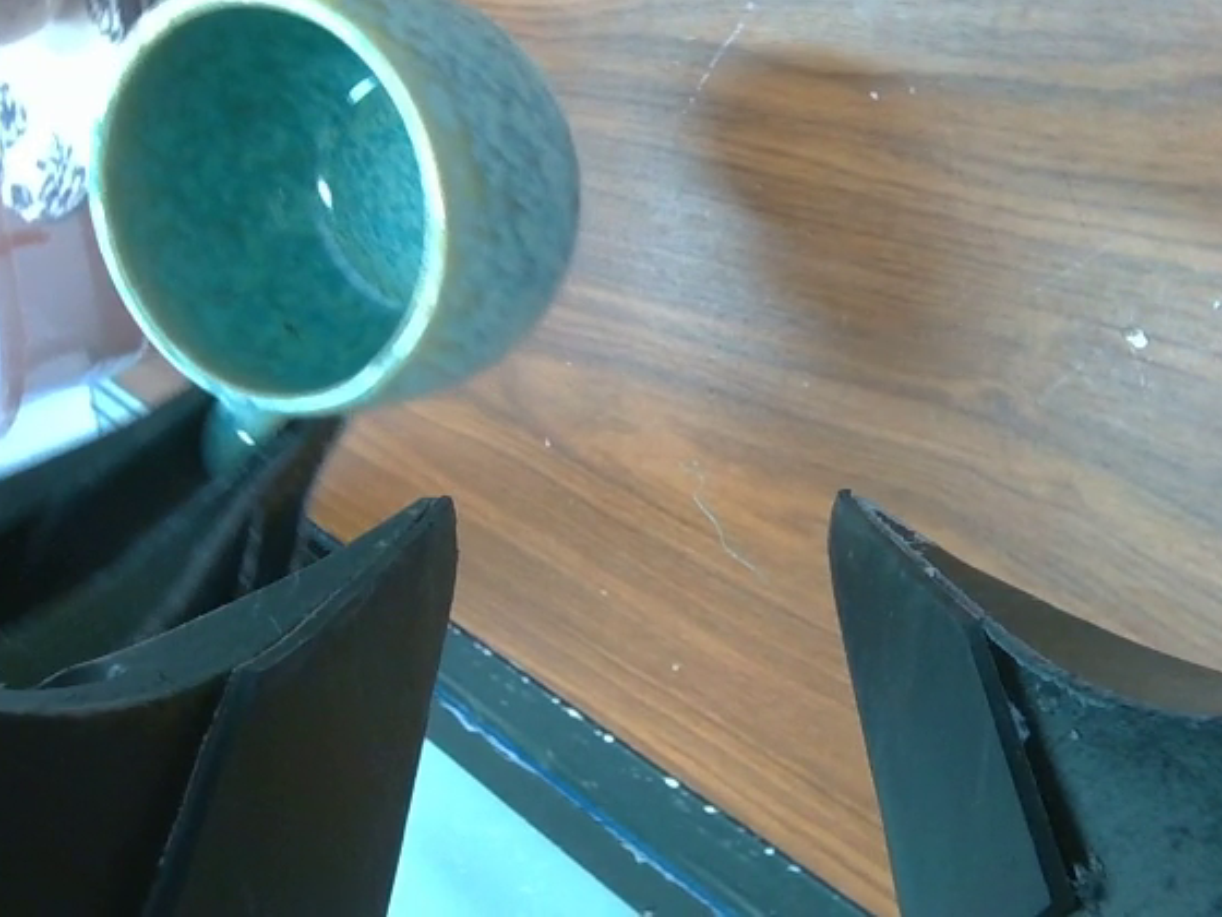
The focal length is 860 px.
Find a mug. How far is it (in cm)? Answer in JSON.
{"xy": [332, 173], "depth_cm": 23.5}
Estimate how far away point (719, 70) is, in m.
0.29
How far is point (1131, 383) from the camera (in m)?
0.24
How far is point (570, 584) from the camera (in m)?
0.43
